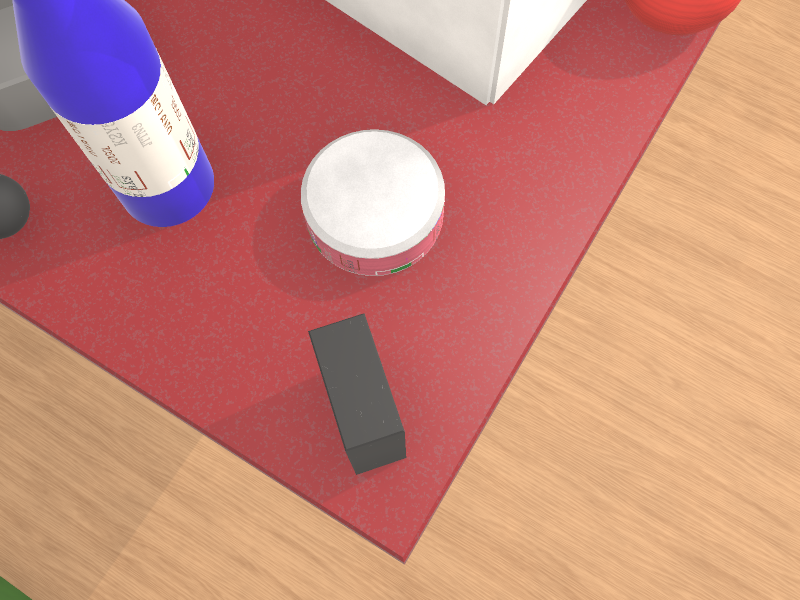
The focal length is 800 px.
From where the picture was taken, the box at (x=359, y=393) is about 38 centimetres away.
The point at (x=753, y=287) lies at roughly 121 centimetres from the camera.
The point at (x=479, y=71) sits 50 centimetres from the camera.
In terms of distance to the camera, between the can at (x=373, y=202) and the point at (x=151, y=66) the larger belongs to the can at (x=373, y=202).
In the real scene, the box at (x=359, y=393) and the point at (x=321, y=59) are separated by 26 centimetres, point to point.
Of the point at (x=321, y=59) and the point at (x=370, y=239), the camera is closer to the point at (x=370, y=239).
